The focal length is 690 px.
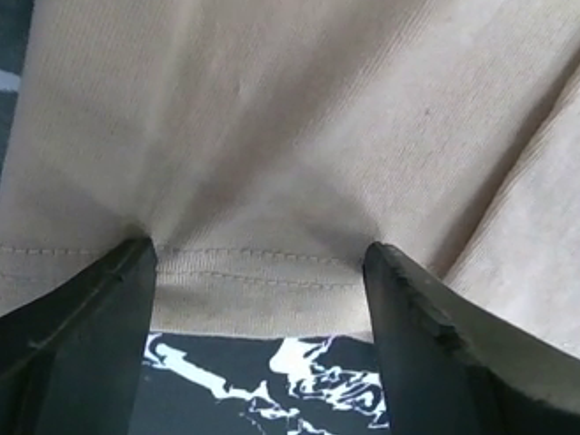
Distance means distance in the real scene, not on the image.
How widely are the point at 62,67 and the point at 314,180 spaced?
0.053m

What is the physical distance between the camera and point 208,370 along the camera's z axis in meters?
0.184

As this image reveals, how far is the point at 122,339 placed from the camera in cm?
12.9

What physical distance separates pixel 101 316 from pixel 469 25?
0.266ft

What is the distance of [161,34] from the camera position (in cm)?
11.8

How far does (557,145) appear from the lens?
0.462ft

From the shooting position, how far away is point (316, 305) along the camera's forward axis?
0.164 metres

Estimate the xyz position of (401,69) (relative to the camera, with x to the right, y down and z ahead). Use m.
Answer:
(0.020, -0.027, 0.126)

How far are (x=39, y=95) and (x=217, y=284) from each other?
0.187 feet

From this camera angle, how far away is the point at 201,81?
0.412 feet

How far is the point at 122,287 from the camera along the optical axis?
0.410 ft

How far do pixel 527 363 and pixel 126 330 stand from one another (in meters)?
0.075

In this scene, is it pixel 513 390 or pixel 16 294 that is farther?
pixel 16 294

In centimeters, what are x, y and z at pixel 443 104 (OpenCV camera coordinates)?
(2.9, -2.2, 13.2)

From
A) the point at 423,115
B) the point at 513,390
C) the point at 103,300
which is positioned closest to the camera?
the point at 513,390

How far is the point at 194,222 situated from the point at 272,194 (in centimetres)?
1.8

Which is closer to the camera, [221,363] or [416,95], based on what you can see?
[416,95]

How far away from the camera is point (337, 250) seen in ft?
0.504

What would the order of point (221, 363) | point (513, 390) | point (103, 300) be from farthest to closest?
point (221, 363) > point (103, 300) > point (513, 390)

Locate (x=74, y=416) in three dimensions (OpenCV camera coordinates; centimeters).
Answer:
(-3.0, 2.8, 9.8)

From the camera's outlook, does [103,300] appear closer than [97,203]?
Yes

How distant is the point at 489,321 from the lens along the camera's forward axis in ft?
0.331

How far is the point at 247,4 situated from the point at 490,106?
0.052m
